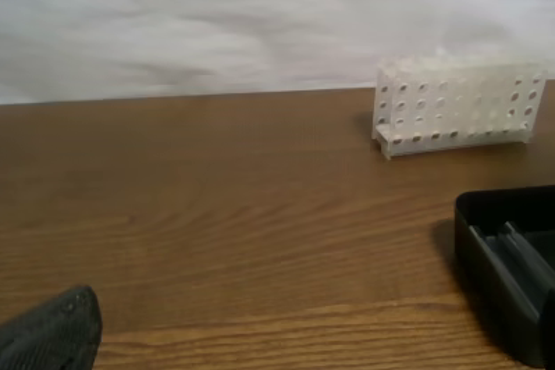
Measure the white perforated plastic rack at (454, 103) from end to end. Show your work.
Actual span: about 18.2 cm
Edge pixels: (374, 111), (541, 91)
Apparent span = sqrt((541 - 374)^2 + (111 - 91)^2) = 168 px
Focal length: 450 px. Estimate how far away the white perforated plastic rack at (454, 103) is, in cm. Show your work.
Distance from the camera = focal length * actual span / apparent span = 450 * 18.2 / 168 = 48.8 cm
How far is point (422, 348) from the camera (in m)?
0.28
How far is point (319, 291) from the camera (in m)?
0.32
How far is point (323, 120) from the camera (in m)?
0.55
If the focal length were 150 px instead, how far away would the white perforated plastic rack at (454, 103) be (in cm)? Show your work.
Distance from the camera = focal length * actual span / apparent span = 150 * 18.2 / 168 = 16.2 cm
